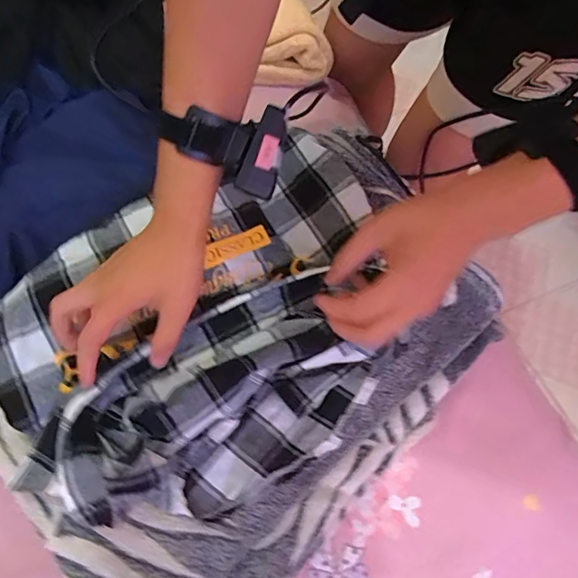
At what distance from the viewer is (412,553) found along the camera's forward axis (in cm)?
47.0

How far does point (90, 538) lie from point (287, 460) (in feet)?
0.598

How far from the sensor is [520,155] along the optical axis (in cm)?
34.8

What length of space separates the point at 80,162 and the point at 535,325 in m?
0.964

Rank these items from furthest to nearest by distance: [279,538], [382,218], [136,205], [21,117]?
1. [21,117]
2. [136,205]
3. [279,538]
4. [382,218]

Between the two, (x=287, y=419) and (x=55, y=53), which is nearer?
(x=287, y=419)

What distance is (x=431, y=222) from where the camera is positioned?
357 mm

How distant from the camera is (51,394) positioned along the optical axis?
0.417 m

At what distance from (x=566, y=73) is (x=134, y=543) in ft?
1.947

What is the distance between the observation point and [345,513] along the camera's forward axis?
468mm

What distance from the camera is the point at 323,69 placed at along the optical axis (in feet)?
2.201

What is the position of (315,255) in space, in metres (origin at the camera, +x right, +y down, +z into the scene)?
(0.028, -0.036, 0.506)

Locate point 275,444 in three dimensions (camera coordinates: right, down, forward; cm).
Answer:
(-1.3, 14.4, 44.5)

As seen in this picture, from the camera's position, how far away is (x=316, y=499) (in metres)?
0.455

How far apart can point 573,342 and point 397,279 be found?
90.1 centimetres

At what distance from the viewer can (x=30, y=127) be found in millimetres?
536

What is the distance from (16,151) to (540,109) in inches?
22.84

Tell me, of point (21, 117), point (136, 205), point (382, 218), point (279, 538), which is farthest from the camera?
point (21, 117)

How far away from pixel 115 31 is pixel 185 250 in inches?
16.64

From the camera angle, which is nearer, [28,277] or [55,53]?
[28,277]

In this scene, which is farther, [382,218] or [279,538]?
[279,538]

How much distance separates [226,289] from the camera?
476 mm

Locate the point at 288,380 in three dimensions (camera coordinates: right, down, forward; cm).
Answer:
(-0.2, 9.0, 47.5)
